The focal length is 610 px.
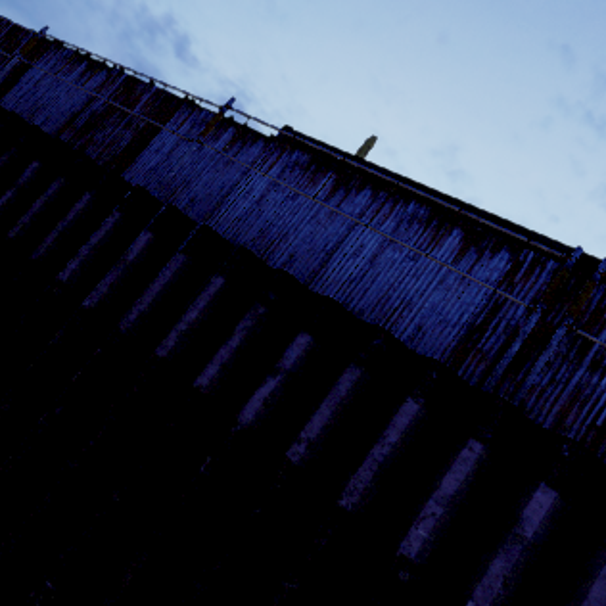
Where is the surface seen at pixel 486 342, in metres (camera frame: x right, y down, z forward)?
(2.06, 0.43, 7.08)

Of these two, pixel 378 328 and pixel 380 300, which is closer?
pixel 378 328

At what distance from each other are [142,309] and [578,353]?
4592 mm

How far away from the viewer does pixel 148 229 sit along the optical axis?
587 centimetres

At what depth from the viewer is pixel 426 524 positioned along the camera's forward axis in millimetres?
4145

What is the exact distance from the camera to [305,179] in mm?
8743

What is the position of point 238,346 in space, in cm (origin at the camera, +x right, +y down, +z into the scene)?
(-54, 35, 508)

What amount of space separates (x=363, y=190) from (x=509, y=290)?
2.37 meters

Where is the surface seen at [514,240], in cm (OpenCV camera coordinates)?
(254, -76, 753)

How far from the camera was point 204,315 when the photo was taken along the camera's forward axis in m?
5.33

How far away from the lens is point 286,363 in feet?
16.0

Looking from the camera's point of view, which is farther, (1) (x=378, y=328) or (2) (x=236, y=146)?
(2) (x=236, y=146)

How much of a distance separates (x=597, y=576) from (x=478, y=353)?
3424mm

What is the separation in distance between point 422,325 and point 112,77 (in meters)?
7.51

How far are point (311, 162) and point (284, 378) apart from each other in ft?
15.7

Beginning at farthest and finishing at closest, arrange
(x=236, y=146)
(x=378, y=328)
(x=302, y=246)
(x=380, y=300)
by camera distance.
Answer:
(x=236, y=146)
(x=302, y=246)
(x=380, y=300)
(x=378, y=328)

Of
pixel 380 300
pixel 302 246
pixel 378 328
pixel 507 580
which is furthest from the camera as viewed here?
pixel 302 246

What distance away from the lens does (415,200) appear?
8.09 metres

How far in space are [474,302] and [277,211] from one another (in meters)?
2.99

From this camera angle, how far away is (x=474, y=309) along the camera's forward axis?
287 inches

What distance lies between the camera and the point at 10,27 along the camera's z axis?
497 inches

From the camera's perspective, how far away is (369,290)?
772 cm

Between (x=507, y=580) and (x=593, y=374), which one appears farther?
(x=593, y=374)
